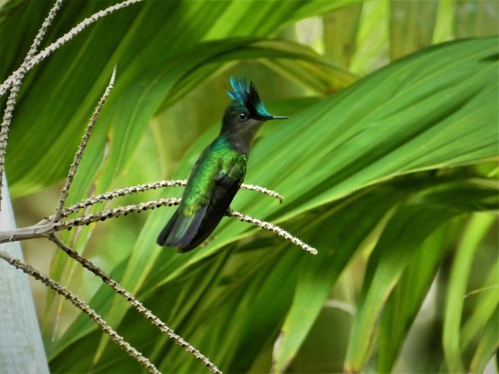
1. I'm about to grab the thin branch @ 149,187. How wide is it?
0.3 centimeters.
